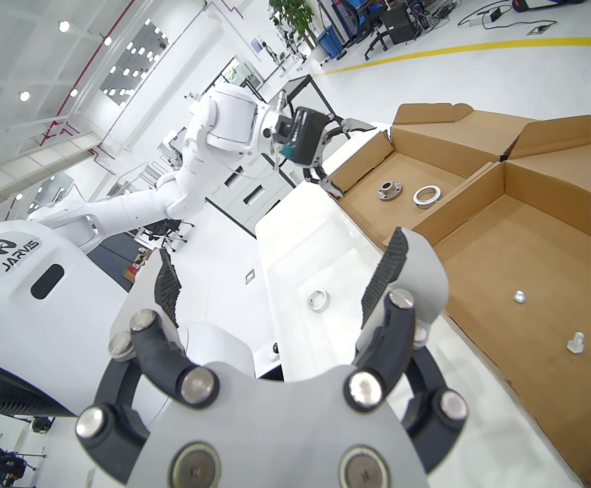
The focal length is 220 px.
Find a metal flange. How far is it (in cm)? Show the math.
Location: (389, 189)
Edges: (377, 194), (401, 186)
Apparent size = sqrt((401 - 377)^2 + (194 - 186)^2) = 25 px
True size: about 5.5 cm
Distance = focal length * true size / apparent size = 220 * 5.5 / 25 = 48.4 cm
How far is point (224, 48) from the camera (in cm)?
465.6
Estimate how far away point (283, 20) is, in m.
4.34
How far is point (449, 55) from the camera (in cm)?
186.9
